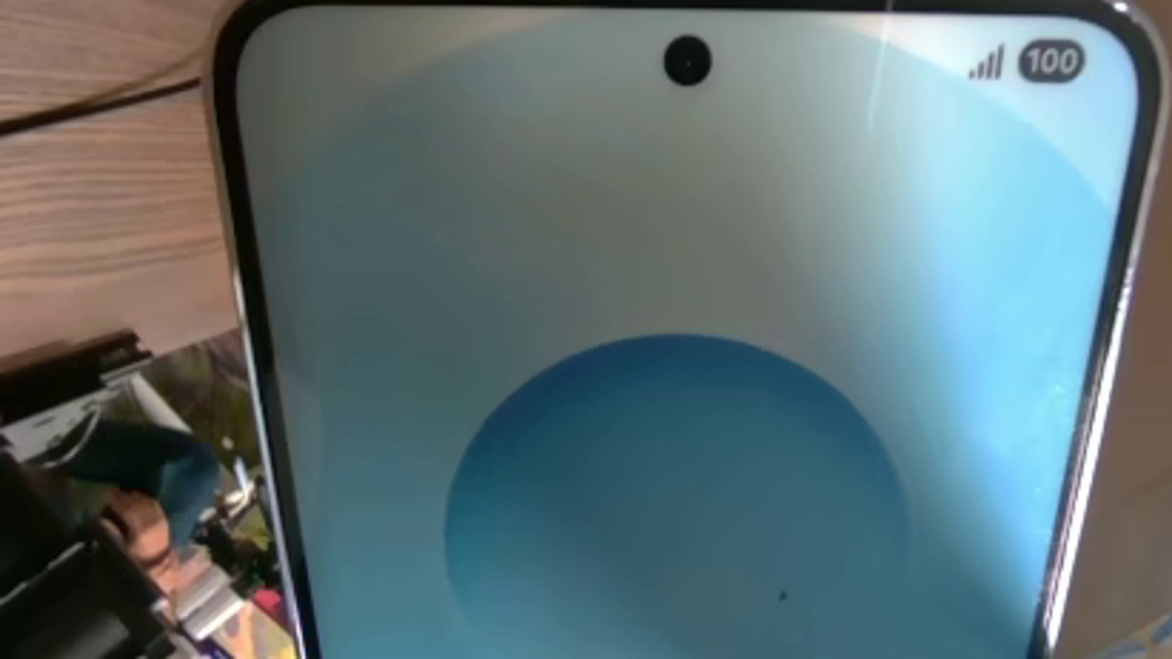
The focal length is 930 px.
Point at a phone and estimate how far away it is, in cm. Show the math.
Pixel: (682, 235)
Endpoints: (266, 447), (1093, 447)
Apparent span = 1093 - 266 = 827 px
Real span ≈ 7.2 cm
Depth = focal length · real span / apparent span = 930 · 7.2 / 827 = 8.1 cm
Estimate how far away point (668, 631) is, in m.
0.09
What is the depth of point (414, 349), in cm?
7.9
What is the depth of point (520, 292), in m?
0.08
